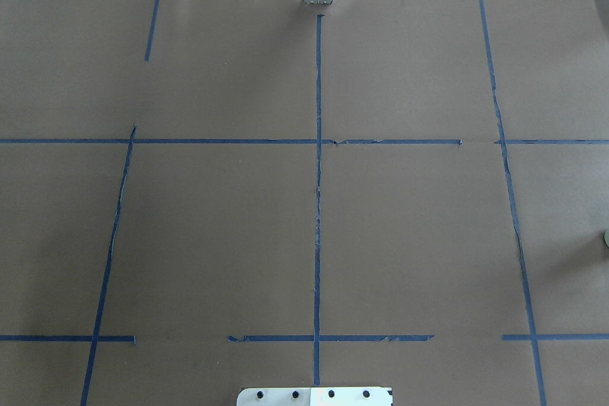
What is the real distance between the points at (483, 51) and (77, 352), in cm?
104.8
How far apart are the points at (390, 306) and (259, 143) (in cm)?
43.2
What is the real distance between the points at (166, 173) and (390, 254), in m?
0.49
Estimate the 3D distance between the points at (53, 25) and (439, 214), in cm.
100.0
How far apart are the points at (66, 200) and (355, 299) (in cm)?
61.6
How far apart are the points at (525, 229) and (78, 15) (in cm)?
114.1
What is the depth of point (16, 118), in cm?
91.1
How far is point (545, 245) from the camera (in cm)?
82.1
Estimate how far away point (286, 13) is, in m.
1.02
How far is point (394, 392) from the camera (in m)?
0.72
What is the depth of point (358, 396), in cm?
71.0
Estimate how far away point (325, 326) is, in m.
0.76
